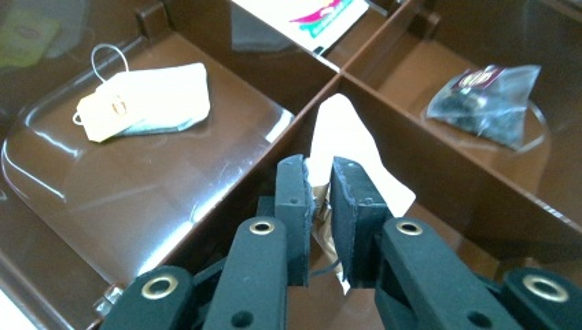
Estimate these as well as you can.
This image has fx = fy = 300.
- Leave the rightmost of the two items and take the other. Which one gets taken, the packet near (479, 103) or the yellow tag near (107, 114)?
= the yellow tag
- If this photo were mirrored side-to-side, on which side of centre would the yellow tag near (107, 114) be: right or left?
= right
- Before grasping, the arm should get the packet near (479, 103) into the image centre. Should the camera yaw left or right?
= right
